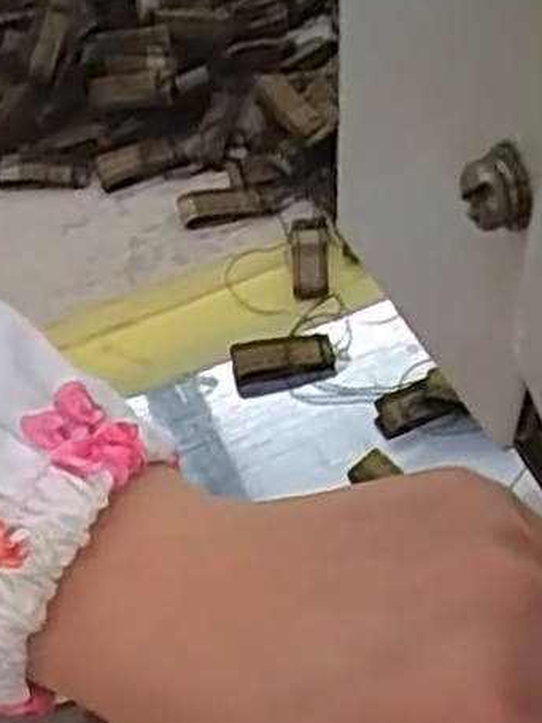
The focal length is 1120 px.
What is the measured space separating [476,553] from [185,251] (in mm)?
153

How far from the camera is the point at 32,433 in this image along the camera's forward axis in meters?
0.207

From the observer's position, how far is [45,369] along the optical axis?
21.6 centimetres

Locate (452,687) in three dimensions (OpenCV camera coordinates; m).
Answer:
(0.029, 0.051, 0.171)

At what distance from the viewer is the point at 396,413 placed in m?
0.274

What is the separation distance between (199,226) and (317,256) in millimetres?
36

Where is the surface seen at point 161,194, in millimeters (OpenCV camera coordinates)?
(-31, -47, 329)

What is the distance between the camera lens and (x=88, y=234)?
0.323 metres

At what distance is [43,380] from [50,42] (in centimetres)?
15.9

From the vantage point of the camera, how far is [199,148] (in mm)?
335

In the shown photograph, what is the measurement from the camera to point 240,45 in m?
0.345

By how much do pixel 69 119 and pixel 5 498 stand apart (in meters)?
0.167

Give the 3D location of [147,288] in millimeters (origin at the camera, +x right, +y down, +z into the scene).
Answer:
(-33, -19, 304)

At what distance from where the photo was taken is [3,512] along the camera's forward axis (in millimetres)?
197

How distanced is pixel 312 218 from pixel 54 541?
0.491 ft

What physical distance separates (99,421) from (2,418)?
18mm

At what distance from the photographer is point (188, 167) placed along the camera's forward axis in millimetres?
335

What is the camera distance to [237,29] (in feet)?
1.145
